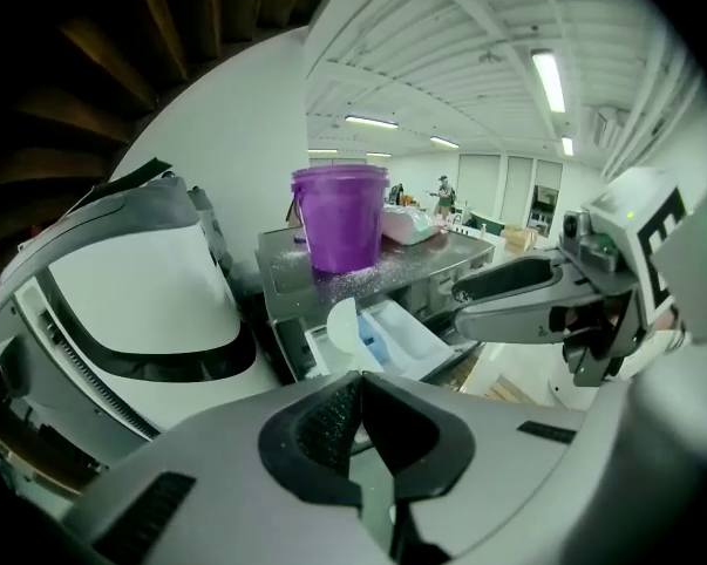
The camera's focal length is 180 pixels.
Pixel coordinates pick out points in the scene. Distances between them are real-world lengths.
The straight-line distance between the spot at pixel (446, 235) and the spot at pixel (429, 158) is 229.4 inches.
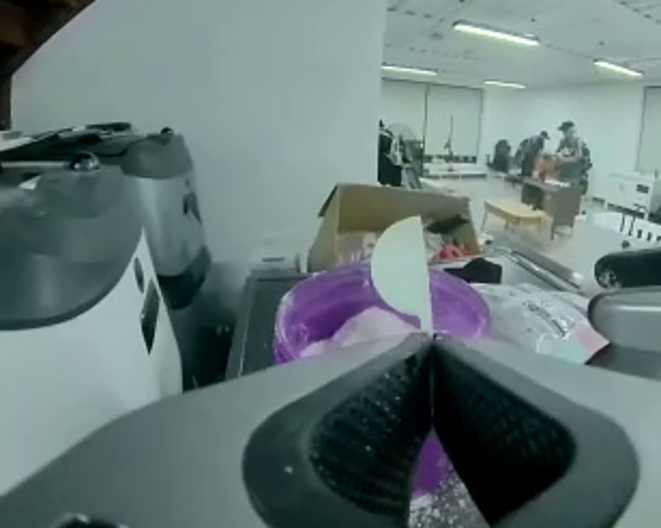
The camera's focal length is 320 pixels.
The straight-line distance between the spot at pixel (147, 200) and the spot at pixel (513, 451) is 41.4 inches.
